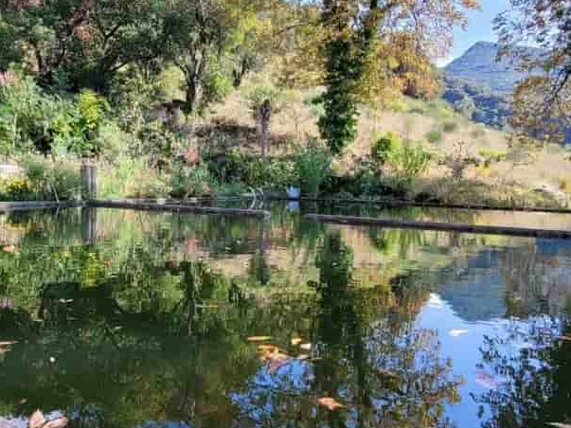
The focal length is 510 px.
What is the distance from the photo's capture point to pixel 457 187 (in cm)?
1217

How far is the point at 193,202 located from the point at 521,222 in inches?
250

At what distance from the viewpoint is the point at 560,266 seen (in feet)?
14.9

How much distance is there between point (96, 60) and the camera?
55.6ft

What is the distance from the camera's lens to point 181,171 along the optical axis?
1190 centimetres

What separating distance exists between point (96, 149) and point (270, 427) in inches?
457

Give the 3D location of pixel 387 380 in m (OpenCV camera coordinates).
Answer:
(0.38, 0.61, 1.90)

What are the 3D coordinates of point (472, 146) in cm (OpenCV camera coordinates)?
(638, -232, 1746)

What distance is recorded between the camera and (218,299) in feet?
9.73

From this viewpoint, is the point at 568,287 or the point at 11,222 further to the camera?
the point at 11,222

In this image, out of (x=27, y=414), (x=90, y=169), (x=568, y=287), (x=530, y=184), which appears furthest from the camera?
(x=530, y=184)

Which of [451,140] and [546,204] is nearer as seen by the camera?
[546,204]

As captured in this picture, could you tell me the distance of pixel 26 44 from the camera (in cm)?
1615

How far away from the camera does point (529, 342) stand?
7.91ft

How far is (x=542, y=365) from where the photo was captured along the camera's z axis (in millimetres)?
2102

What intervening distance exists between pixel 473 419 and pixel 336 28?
12672 mm

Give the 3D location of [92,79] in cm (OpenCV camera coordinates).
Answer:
(-651, -454, 1696)

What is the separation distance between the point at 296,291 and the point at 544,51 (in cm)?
992

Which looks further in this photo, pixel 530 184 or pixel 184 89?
pixel 184 89

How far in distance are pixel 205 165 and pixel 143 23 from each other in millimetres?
5935

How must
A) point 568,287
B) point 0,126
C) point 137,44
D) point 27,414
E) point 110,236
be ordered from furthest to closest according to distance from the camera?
point 137,44 > point 0,126 > point 110,236 > point 568,287 > point 27,414

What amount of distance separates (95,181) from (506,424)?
876 cm

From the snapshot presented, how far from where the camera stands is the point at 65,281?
10.7 feet
